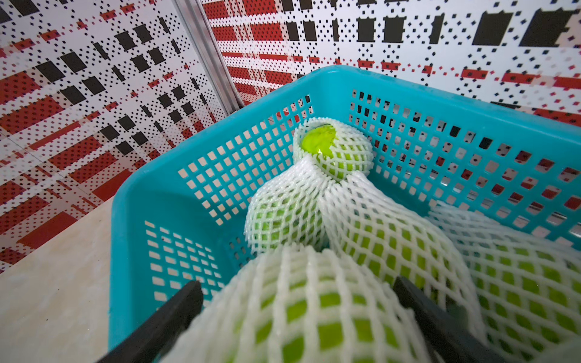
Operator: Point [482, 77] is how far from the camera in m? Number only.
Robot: 0.190
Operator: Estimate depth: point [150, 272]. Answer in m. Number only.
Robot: 0.130
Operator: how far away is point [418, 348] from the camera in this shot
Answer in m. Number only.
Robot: 0.069
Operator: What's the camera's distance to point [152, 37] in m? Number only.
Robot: 0.361
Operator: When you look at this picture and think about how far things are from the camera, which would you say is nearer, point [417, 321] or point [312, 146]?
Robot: point [417, 321]
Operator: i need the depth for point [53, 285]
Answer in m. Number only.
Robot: 0.258
